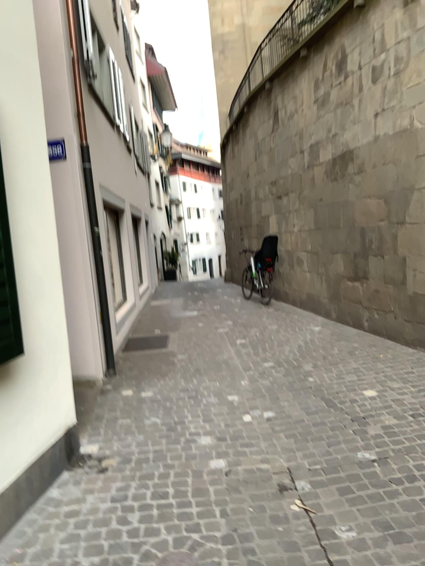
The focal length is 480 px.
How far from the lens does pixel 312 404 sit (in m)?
3.97

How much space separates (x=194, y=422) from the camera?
3766mm

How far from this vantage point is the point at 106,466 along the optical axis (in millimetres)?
3113

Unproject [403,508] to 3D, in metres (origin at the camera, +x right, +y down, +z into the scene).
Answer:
(0.98, 1.18, 2.47)

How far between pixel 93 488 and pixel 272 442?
4.11 feet

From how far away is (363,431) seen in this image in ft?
11.1

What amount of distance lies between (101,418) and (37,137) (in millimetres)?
2267

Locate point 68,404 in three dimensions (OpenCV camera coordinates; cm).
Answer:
(-100, 85, 327)

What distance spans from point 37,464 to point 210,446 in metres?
1.14

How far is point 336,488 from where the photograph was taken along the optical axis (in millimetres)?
2709

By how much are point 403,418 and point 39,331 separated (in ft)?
8.66

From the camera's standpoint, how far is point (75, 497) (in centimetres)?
275

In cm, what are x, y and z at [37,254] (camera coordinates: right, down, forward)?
(-110, -17, 297)

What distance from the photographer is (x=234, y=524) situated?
245cm

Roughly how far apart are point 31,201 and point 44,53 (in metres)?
1.10

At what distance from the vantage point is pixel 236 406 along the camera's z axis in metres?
4.06

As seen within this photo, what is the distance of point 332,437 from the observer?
10.9 feet
